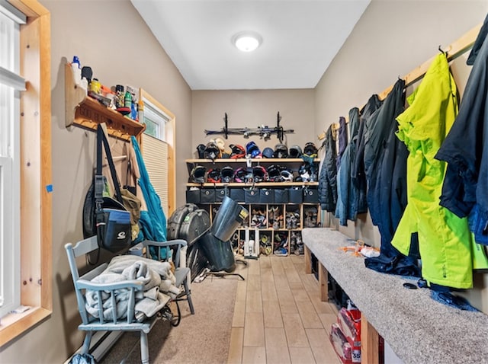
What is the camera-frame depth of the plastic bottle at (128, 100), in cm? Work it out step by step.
Edges: (128, 91), (128, 108)
Real span across the line of sight ~ 14.9 cm
Span in the image = 108 - 91 = 17 px
Focal length ~ 220 px
Distance from the camera = focal length * real span / span in the image = 220 * 14.9 / 17 = 192.8 cm
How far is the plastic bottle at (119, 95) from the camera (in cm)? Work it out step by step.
Edges: (119, 84), (119, 107)
Real span across the line of sight ~ 19.7 cm
Span in the image = 107 - 84 = 23 px
Distance from the camera = focal length * real span / span in the image = 220 * 19.7 / 23 = 188.4 cm
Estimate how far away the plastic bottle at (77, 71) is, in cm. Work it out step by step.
Edges: (74, 55), (79, 83)
Real span across the line of sight ~ 17.9 cm
Span in the image = sqrt((79 - 74)**2 + (83 - 55)**2) = 28 px
Distance from the camera = focal length * real span / span in the image = 220 * 17.9 / 28 = 140.6 cm
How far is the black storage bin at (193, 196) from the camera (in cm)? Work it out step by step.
Edges: (195, 186), (195, 204)
Real span across the line of sight ~ 29.2 cm
Span in the image = 204 - 186 = 18 px
Distance from the camera = focal length * real span / span in the image = 220 * 29.2 / 18 = 356.9 cm
